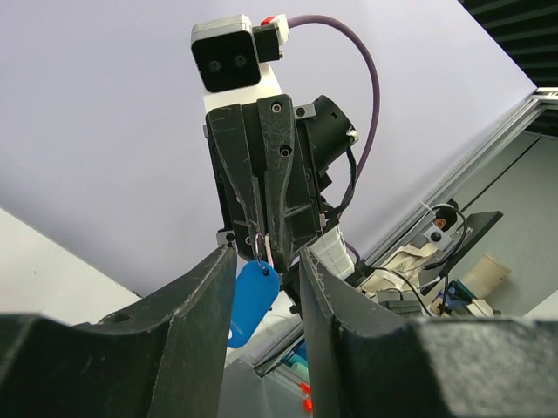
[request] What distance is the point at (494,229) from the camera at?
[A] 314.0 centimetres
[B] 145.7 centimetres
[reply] [A]
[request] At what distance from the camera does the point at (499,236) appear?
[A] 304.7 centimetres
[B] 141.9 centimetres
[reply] [A]
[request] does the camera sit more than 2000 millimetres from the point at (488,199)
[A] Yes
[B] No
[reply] [A]
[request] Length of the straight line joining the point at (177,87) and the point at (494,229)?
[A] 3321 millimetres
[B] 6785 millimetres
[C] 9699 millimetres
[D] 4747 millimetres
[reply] [A]
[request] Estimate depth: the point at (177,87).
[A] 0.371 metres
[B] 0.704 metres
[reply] [B]
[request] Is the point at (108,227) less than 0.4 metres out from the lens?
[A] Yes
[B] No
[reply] [B]
